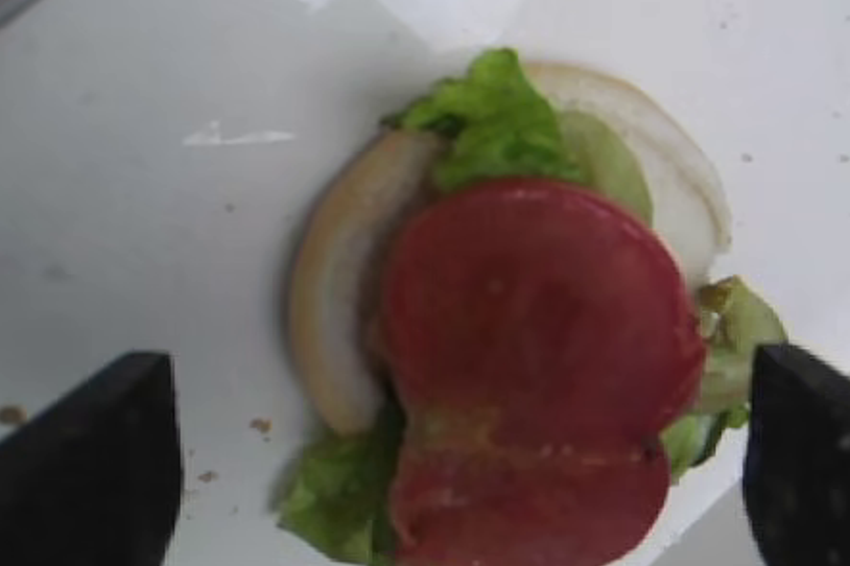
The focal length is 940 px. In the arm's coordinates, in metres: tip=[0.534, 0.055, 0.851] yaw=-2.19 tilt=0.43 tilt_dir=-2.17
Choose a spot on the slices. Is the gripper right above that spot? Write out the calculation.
Slices: at (534, 398)
Where the gripper would land: (368, 297)
Gap right in the image ≈ 0.021 m
Gap up in the image ≈ -0.014 m
Image right, in the arm's axes = (cos(yaw), sin(yaw)) = (cos(-2.19), sin(-2.19)) = (-0.580, -0.814)
Image up, in the arm's axes = (-sin(yaw), cos(yaw)) = (0.814, -0.580)
Move = gap right × image right + gap up × image up = 0.021 × (-0.580, -0.814) + (-0.014) × (0.814, -0.580) = (-0.024, -0.009) m
Goal = tip + move = (0.534, 0.055) + (-0.024, -0.009) = (0.510, 0.046) m
Length of the move = √((-0.024)² + (-0.009)²) = 0.026 m
Lined up (within 0.02 m)? 0.026 ≥ 0.02, so no
